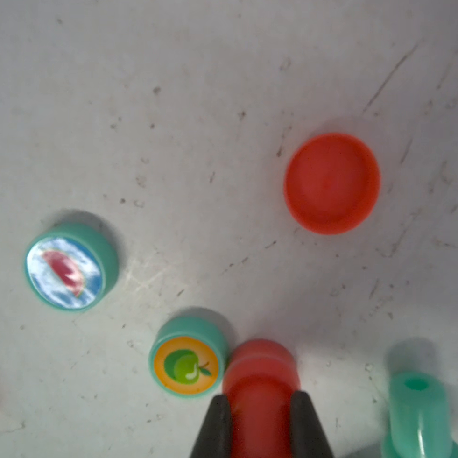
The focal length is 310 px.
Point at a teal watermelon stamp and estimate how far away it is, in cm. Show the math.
Pixel: (70, 266)
Edge pixels: (40, 297), (102, 235)
Size in pixels = sqrt((102 - 40)**2 + (297 - 235)**2) = 88 px
Real size ~ 2.7 cm
Distance from the camera = focal length * real size / size in pixels = 310 * 2.7 / 88 = 9.5 cm
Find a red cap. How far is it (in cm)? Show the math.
Pixel: (331, 183)
Edge pixels: (284, 183), (380, 183)
Size in pixels = 380 - 284 = 96 px
Real size ~ 2.7 cm
Distance from the camera = focal length * real size / size in pixels = 310 * 2.7 / 96 = 8.7 cm
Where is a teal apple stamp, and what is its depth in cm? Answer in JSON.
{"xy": [188, 360], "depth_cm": 10.6}
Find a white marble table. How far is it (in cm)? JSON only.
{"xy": [252, 55], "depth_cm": 8.5}
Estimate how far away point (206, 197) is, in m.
0.097
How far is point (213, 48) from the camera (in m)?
0.085
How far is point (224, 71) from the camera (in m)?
0.086
